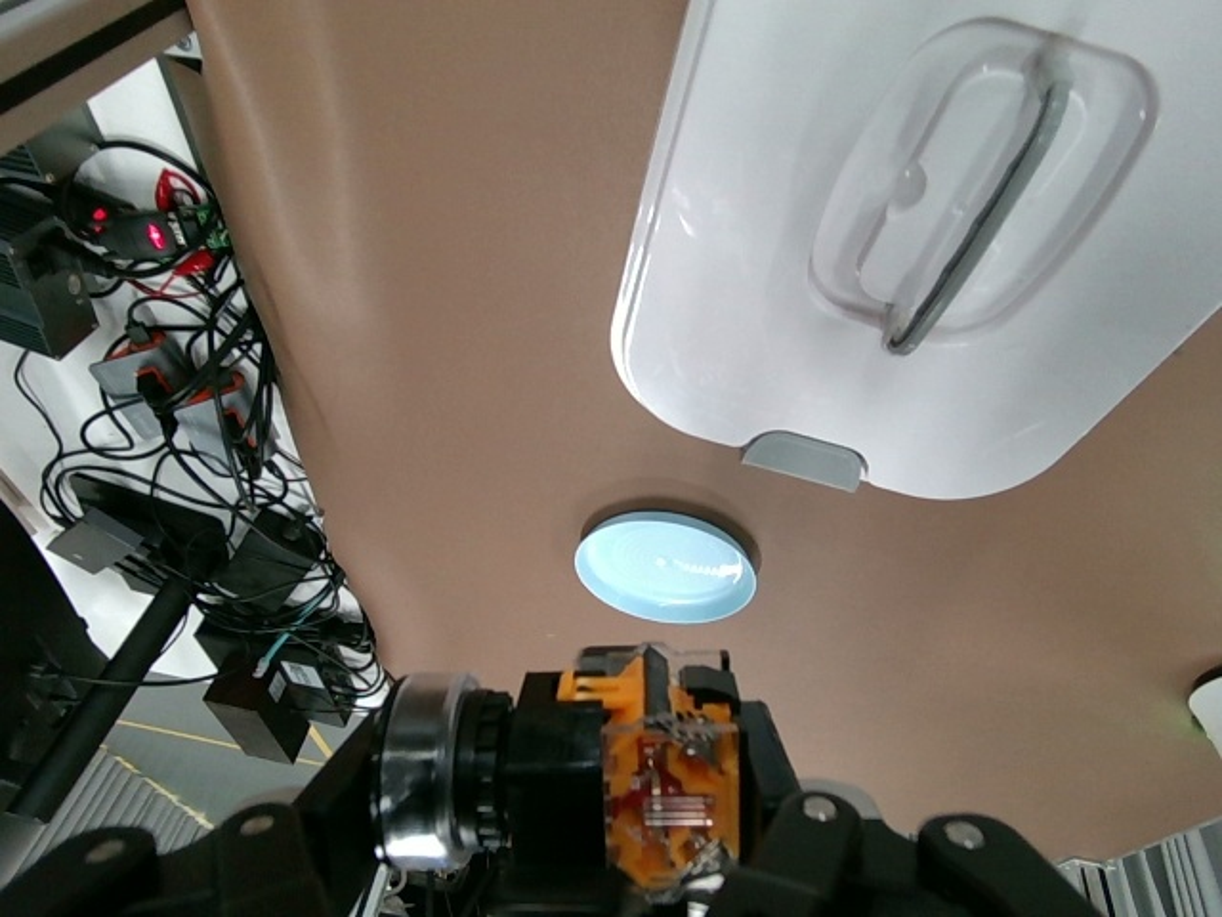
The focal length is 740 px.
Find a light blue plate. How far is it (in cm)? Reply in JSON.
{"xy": [669, 568], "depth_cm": 75.8}
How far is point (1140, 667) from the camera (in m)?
0.758
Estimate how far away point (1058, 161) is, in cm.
26.5
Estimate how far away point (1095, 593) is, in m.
0.682
